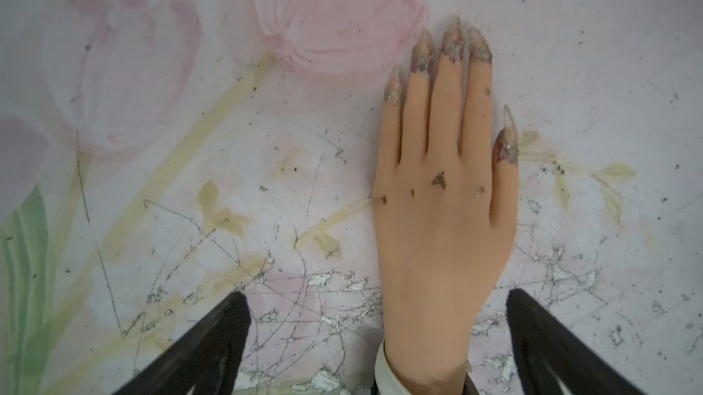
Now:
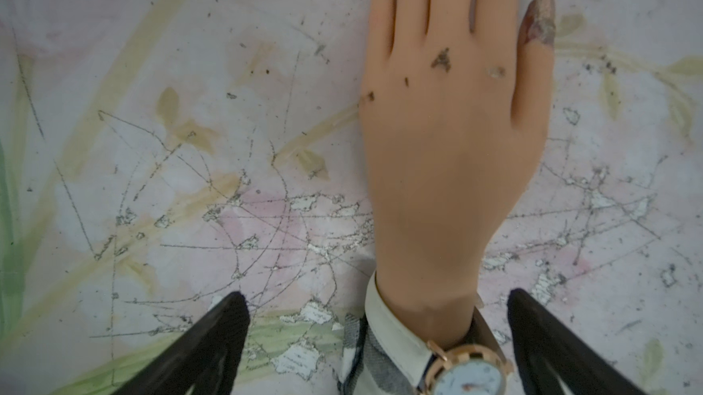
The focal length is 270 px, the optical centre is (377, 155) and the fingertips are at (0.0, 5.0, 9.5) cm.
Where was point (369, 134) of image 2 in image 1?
[381, 229]
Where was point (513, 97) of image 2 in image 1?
[490, 204]
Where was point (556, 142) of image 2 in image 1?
[523, 227]
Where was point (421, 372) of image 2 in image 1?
out of view
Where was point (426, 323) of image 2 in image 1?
[431, 393]
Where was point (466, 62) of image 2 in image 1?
[457, 182]
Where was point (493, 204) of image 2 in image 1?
[480, 285]
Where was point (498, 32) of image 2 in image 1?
[479, 161]
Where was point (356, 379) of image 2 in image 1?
out of view
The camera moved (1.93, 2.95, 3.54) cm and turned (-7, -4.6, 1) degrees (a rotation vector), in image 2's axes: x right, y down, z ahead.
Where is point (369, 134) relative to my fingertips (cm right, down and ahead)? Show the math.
Same point in image 1: (381, 229)
Lens distortion: small, but non-square pixels can throw off triangulation
Depth ≈ 12.2 cm
Right of the camera = (x - centre x) × depth / focal length = (369 - 377) × 12.2 / 270 = -0.4 cm
Down from the camera = (y - centre y) × depth / focal length = (134 - 155) × 12.2 / 270 = -0.9 cm
From the fingertips = (right, down, depth) - fingertips = (-0.4, -0.9, 12.2) - (0.0, 5.0, 9.5) = (-0.4, -5.9, 2.7) cm
Between the fingers? no
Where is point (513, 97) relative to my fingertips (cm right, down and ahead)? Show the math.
Same point in image 1: (490, 204)
Lens distortion: small, but non-square pixels can throw off triangulation
Depth ≈ 12.0 cm
Right of the camera ≈ 6.0 cm
Down from the camera ≈ -2.4 cm
From the fingertips = (right, down, depth) - fingertips = (6.0, -2.4, 12.0) - (0.0, 5.0, 9.5) = (6.0, -7.4, 2.5) cm
Between the fingers? no
